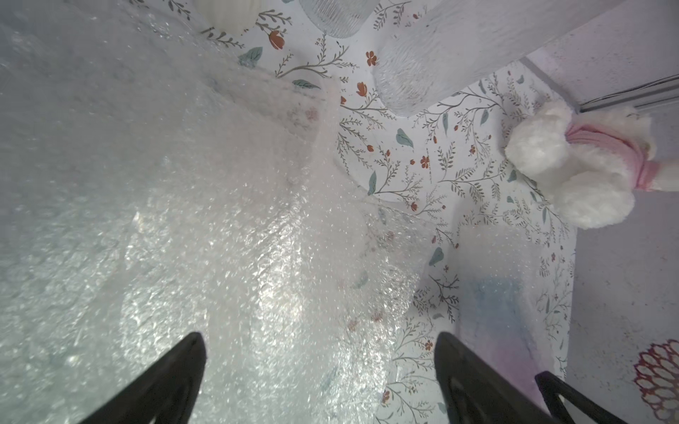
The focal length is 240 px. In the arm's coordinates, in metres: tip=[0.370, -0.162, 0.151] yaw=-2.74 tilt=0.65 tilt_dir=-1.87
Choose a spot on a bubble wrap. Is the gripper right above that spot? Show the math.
Bubble wrap: pixel (185, 215)
Going straight down, the gripper lands at: (257, 269)
Error right in the picture ≈ -0.058 m
Error up in the picture ≈ 0.047 m
Picture right, in the arm's axes = (cos(yaw), sin(yaw)) = (cos(-2.74), sin(-2.74)) = (-0.920, -0.391)
Picture up, in the arm's axes = (-sin(yaw), cos(yaw)) = (0.391, -0.920)
Move = error right × picture right + error up × picture up = -0.058 × (-0.920, -0.391) + 0.047 × (0.391, -0.920) = (0.072, -0.021) m
New position = tip + move = (0.370, -0.162) + (0.072, -0.021) = (0.442, -0.183) m
Length of the move = √(0.072² + (-0.021)²) = 0.075 m
Lined up (within 0.02 m)? 0.075 ≥ 0.02, so no
